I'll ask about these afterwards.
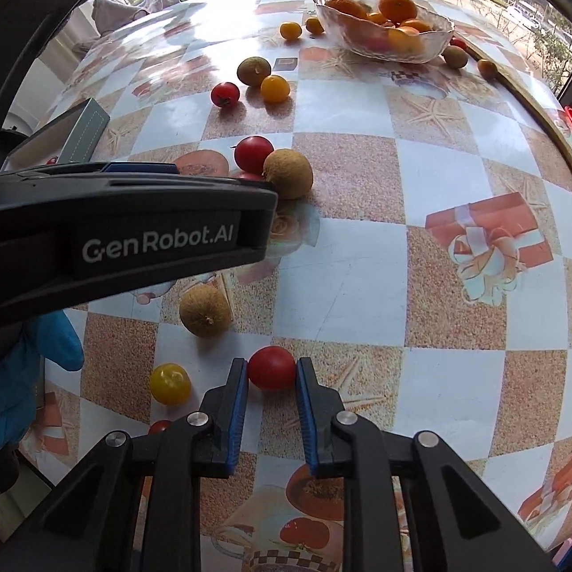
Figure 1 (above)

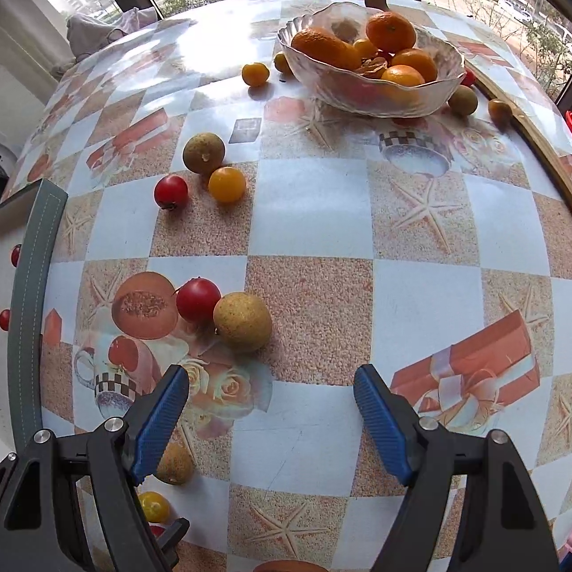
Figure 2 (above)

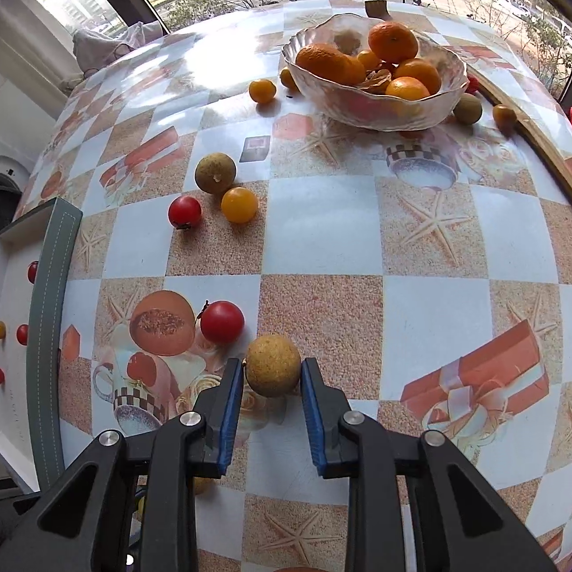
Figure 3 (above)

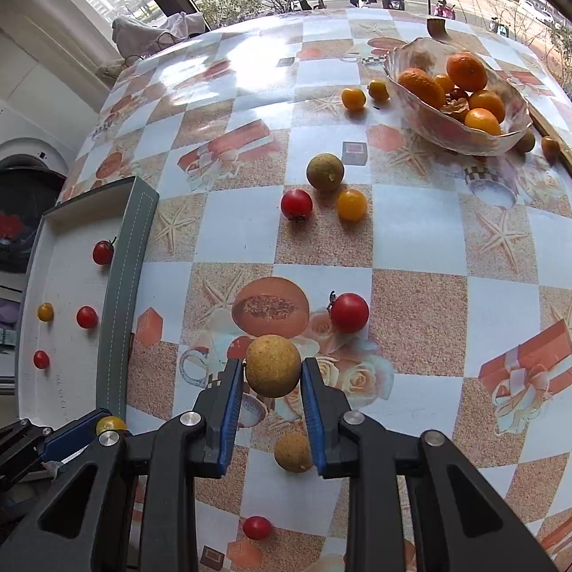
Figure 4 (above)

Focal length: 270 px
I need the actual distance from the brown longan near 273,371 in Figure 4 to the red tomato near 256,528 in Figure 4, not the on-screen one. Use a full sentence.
The actual distance between the brown longan near 273,371 in Figure 4 and the red tomato near 256,528 in Figure 4 is close to 0.129m.
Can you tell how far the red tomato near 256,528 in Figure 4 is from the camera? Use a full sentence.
In camera coordinates, the red tomato near 256,528 in Figure 4 has a depth of 0.136m.
